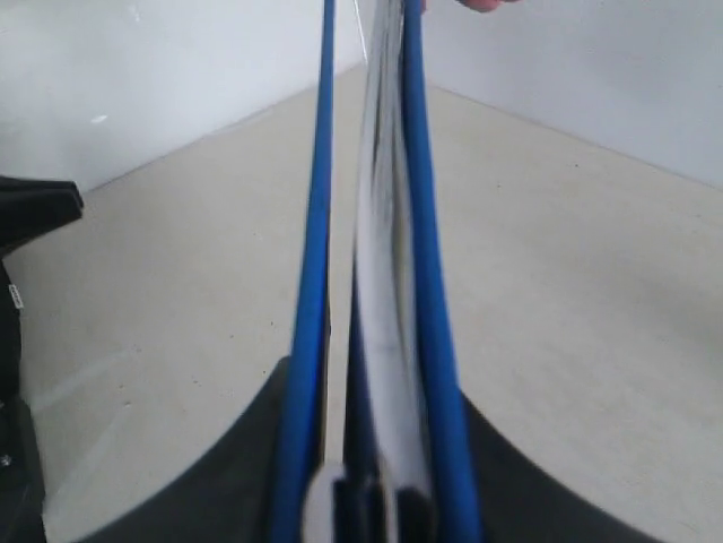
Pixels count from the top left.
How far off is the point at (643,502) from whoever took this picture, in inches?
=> 15 inches
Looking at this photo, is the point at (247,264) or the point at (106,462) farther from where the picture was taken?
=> the point at (247,264)
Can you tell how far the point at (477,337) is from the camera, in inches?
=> 21 inches
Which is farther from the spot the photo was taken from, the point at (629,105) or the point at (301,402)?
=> the point at (629,105)
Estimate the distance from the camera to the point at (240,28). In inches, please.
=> 34 inches
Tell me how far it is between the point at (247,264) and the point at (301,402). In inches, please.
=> 24 inches
